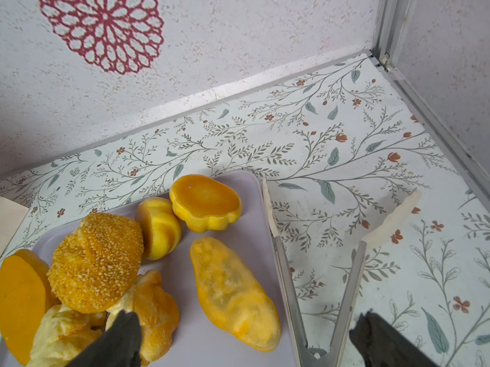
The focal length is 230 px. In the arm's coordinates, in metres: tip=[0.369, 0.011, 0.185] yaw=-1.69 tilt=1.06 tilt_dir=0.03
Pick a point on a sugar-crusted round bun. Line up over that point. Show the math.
Sugar-crusted round bun: pixel (96, 258)
Going straight down, the gripper lands at: (290, 340)
Offset right in the image ≈ -0.166 m
Offset up in the image ≈ 0.062 m
Image right, in the arm's axes = (cos(yaw), sin(yaw)) = (cos(-1.69), sin(-1.69)) = (-0.119, -0.993)
Image up, in the arm's axes = (-sin(yaw), cos(yaw)) = (0.993, -0.119)
Move = offset right × image right + offset up × image up = -0.166 × (-0.119, -0.993) + 0.062 × (0.993, -0.119) = (0.081, 0.157) m
New position = tip + move = (0.369, 0.011) + (0.081, 0.157) = (0.450, 0.168) m
Length of the move = √(0.081² + 0.157²) = 0.177 m
Lined up already (within 0.02 m)? 0.177 ≥ 0.02, so no
